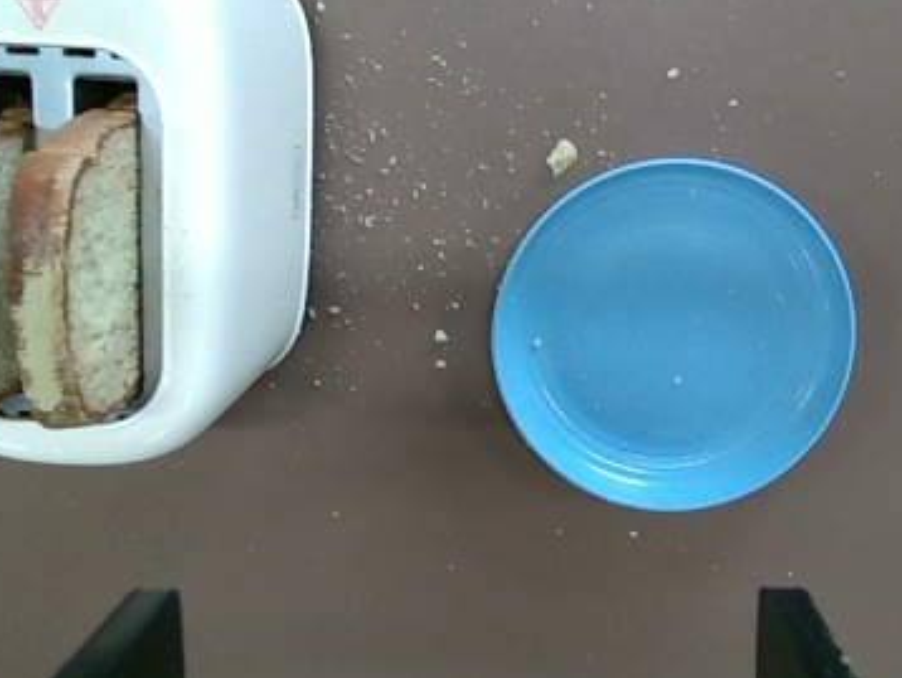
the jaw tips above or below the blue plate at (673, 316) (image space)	Below.
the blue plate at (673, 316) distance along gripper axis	383mm.
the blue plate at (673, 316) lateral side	Right.
